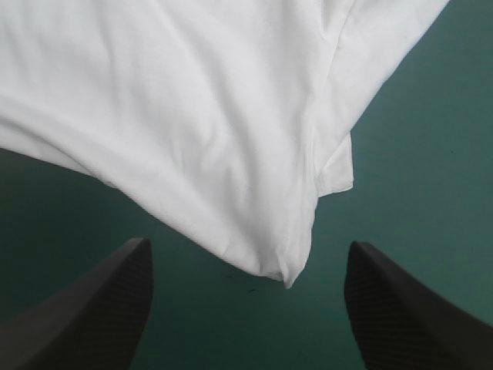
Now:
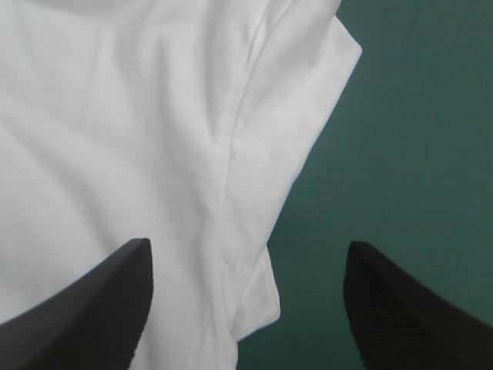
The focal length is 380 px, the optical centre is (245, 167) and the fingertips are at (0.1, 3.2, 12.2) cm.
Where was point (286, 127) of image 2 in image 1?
[387, 33]
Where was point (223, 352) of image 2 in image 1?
[308, 194]
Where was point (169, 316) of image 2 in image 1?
[270, 162]
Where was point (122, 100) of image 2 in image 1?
out of view
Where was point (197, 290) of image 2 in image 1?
[294, 147]
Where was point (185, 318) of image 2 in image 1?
[282, 165]
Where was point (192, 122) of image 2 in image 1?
[310, 13]
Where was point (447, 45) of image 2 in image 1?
out of view
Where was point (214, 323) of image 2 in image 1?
[305, 171]
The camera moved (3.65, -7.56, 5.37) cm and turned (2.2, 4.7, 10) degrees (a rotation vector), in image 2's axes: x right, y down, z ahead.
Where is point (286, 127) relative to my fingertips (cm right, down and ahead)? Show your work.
In image 1: (387, 33)
Lens distortion: small
With the camera's turn undone = (387, 33) rotated by (-2.2, -4.7, -10) degrees = (328, 33)
Disparity in y = 33 − 127 = -94 px
Pixels from centre = 33 − 167 = -134 px
Depth = (focal length × move down − pixels from centre × move ahead) ÷ disparity = (380 × (-7.56) − (-134) × 5.37) ÷ (-94) = (-2872.8 − (-719.58)) ÷ (-94) = -2153.22 ÷ (-94) = 22.9 cm
Right of the camera = (x − centre x) × depth ÷ focal length = (286 − 245) × 22.9 ÷ 380 = 2.5 cm
Down from the camera = (y − centre y) × depth ÷ focal length = (127 − 167) × 22.9 ÷ 380 = -2.4 cm
Offset = (right, down, depth) − fingertips = (2.5, -2.4, 22.9) − (0.1, 3.2, 12.2) = (2.4, -5.6, 10.7) cm
Would the fingertips close on that exact spot? no
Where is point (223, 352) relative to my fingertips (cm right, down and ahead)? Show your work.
In image 1: (308, 194)
Lens distortion: small
With the camera's turn undone = (308, 194) rotated by (-2.2, -4.7, -10) degrees = (282, 200)
Disparity in y = 200 − 352 = -152 px
Pixels from centre = 200 − 167 = 33 px
Depth = (focal length × move down − pixels from centre × move ahead) ÷ disparity = (380 × (-7.56) − 33 × 5.37) ÷ (-152) = (-2872.8 − 177.21) ÷ (-152) = -3050.01 ÷ (-152) = 20.1 cm
Right of the camera = (x − centre x) × depth ÷ focal length = (223 − 245) × 20.1 ÷ 380 = -1.2 cm
Down from the camera = (y − centre y) × depth ÷ focal length = (352 − 167) × 20.1 ÷ 380 = 9.8 cm
Offset = (right, down, depth) − fingertips = (-1.2, 9.8, 20.1) − (0.1, 3.2, 12.2) = (-1.3, 6.6, 7.9) cm
Would the fingertips close on that exact spot? no
